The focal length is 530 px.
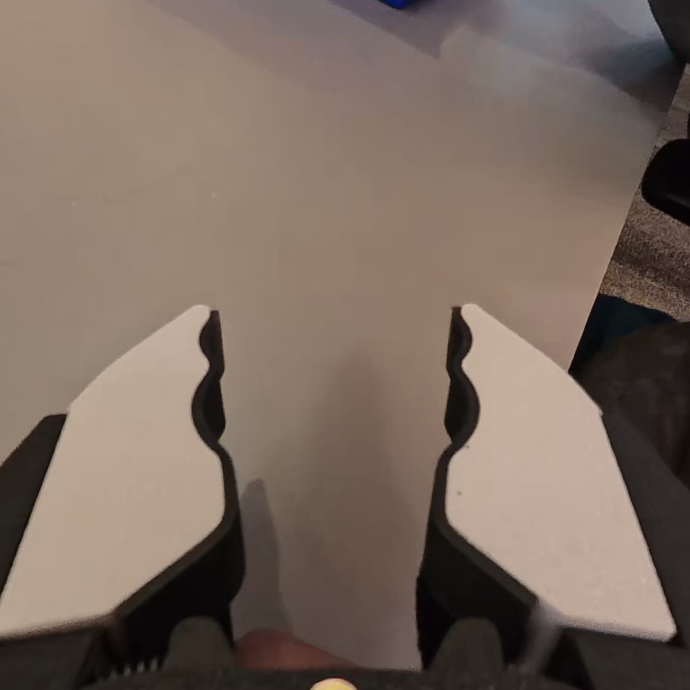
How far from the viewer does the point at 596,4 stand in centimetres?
38.9

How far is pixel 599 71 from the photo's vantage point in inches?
13.57

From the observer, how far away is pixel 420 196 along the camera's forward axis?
266mm

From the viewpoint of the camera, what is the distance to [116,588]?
0.208 ft

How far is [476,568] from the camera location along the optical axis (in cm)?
6.7

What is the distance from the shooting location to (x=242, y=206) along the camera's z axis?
0.812ft

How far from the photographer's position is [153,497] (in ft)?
0.246

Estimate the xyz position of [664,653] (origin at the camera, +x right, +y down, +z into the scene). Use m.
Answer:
(0.035, 0.034, 0.058)

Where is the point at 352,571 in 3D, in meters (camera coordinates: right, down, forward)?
(0.002, 0.075, 0.174)

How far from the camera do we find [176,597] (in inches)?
2.59

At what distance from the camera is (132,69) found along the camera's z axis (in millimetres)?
285

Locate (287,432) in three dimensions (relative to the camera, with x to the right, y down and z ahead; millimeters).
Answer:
(-22, 33, 195)
